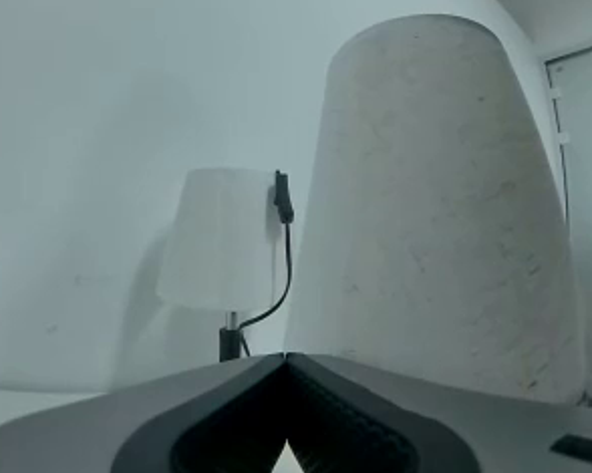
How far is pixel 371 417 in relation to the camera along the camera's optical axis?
0.216ft

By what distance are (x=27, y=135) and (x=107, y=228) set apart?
19.7 cm

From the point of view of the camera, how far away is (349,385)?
84 mm

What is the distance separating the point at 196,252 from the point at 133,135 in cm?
27.2

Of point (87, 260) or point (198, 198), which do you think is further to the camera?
point (87, 260)

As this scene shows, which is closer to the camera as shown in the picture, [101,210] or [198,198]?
[198,198]

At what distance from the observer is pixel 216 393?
0.078 meters

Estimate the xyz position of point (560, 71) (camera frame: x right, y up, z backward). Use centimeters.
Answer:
(189.7, 111.9, -156.4)

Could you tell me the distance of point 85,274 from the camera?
421mm

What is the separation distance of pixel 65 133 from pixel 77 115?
0.116 ft

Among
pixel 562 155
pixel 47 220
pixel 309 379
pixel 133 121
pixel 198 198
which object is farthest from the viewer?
pixel 562 155

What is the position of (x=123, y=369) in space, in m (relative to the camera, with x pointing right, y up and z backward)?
(-0.283, -0.227, -0.453)

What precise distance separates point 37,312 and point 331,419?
0.511 m

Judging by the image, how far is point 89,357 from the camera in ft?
1.391

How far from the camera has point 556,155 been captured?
64.30 inches

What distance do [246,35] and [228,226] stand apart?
454 mm

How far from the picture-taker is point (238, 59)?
21.02 inches

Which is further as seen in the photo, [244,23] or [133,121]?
[244,23]

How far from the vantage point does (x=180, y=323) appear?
502 millimetres

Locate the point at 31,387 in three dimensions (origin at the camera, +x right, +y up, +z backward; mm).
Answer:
(-419, -254, -376)

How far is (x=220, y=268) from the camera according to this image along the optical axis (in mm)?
319

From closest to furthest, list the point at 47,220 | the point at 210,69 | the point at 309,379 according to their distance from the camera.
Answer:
the point at 309,379 < the point at 47,220 < the point at 210,69

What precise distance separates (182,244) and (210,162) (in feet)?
0.770
